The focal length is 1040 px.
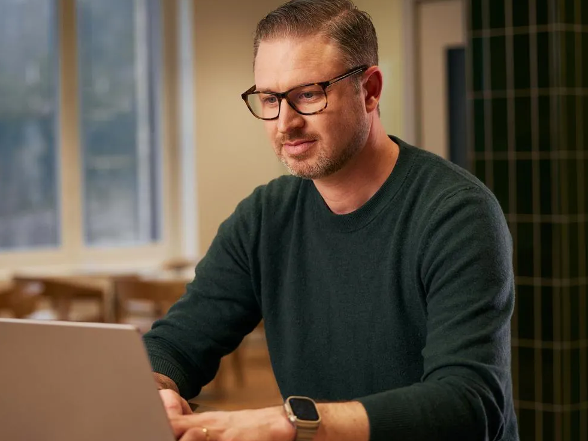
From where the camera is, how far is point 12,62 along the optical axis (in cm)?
763

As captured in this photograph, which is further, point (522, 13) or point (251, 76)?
point (251, 76)

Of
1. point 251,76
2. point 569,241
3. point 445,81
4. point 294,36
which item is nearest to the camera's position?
point 294,36

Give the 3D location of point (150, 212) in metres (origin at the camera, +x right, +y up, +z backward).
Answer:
(-1.15, 0.06, -8.35)

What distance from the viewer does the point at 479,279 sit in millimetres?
1594

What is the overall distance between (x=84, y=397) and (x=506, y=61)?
3.03 meters

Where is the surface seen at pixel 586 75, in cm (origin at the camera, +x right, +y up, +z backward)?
(110, 54, -394)

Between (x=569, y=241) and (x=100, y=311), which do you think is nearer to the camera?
(x=569, y=241)

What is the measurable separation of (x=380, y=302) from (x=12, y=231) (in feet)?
20.5

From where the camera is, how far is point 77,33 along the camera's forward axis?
7.87 m

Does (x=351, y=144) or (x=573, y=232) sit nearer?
(x=351, y=144)

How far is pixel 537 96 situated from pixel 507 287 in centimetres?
242

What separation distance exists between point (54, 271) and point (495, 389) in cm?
648

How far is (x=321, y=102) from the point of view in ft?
5.74

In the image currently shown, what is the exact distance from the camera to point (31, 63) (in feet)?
25.3

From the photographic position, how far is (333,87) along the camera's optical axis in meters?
1.75

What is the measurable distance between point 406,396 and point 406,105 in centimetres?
548

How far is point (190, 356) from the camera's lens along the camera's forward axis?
1.91 m

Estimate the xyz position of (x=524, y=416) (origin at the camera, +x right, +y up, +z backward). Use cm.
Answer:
(88, -75, -399)

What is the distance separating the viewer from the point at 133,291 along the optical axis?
20.4 ft

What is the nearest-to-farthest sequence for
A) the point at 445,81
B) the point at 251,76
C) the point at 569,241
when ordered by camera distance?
1. the point at 569,241
2. the point at 445,81
3. the point at 251,76

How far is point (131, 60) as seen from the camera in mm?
8217

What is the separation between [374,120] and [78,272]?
19.5 ft
